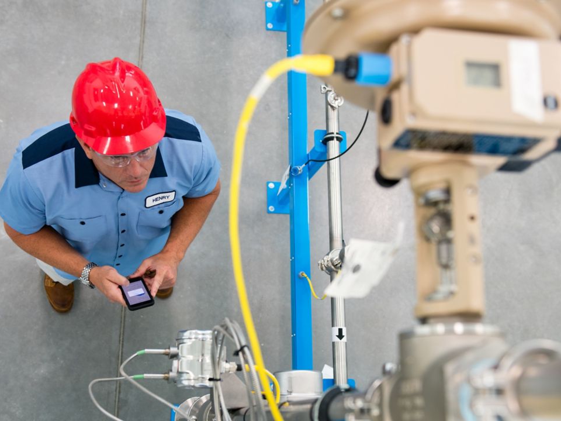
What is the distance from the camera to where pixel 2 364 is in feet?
6.51

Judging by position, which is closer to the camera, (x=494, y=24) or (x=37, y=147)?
(x=494, y=24)

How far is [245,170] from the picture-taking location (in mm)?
2352

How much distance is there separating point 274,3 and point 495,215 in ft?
4.28

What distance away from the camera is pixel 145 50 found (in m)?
2.39

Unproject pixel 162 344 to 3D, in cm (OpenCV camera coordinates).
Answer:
(-43, 50, 213)

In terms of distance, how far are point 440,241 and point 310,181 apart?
1.71 metres

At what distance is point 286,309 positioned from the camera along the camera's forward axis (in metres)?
2.24

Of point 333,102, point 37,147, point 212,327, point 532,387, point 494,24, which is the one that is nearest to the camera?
point 532,387

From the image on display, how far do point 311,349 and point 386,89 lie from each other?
4.30 feet

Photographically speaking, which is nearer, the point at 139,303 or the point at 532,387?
the point at 532,387

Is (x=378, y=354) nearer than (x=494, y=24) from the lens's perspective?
No

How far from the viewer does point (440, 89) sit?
0.60m

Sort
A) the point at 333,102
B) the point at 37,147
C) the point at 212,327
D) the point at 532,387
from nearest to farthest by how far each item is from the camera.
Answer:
the point at 532,387, the point at 37,147, the point at 333,102, the point at 212,327

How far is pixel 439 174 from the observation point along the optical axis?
0.68 metres

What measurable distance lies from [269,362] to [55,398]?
0.76 metres

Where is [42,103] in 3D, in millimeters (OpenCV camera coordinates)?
(-930, -418, 2248)

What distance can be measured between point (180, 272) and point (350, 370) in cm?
74

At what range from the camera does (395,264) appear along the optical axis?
2.35m

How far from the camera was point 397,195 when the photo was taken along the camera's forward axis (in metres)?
2.42

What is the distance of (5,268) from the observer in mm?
2083

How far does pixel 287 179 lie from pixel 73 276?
0.80m

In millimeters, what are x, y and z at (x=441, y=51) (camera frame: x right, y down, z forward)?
(166, -164, 607)
